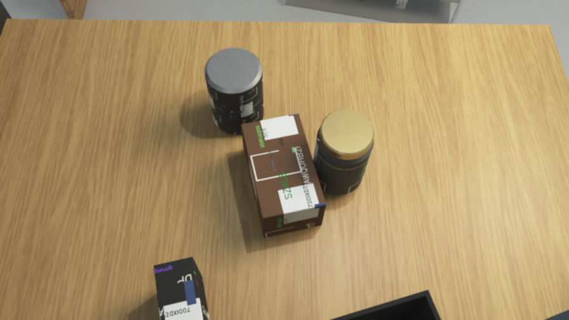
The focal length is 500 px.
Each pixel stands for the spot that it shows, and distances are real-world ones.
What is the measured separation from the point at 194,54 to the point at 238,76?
0.612 feet

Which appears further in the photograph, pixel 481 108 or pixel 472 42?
pixel 472 42

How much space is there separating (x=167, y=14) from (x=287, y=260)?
63.43 inches

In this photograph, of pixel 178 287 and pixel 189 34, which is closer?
pixel 178 287

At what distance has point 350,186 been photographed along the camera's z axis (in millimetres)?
652

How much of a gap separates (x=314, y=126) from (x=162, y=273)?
0.31 m

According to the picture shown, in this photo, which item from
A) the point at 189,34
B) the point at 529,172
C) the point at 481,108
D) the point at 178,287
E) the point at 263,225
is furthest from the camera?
the point at 189,34

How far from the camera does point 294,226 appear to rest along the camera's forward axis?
2.083ft

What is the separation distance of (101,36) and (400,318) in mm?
615

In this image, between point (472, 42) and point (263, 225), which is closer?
point (263, 225)

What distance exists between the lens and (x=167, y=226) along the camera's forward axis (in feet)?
2.13

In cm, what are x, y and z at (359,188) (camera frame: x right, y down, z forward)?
(10.2, 3.9, 68.0)

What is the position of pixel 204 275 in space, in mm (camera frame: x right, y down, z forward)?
(-100, 144, 620)

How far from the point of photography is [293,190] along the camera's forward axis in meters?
0.60

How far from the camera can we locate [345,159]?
0.58 meters

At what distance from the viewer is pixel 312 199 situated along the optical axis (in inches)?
23.45

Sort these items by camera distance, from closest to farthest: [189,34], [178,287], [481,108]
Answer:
[178,287], [481,108], [189,34]

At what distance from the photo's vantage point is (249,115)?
67.6 centimetres

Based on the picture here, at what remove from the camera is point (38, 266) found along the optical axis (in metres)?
0.62

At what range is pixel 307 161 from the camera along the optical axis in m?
0.62

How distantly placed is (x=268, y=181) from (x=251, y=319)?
0.17 meters

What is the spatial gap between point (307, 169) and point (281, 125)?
7.2 centimetres

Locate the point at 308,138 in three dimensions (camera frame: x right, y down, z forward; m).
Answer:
(0.035, -0.031, 0.717)
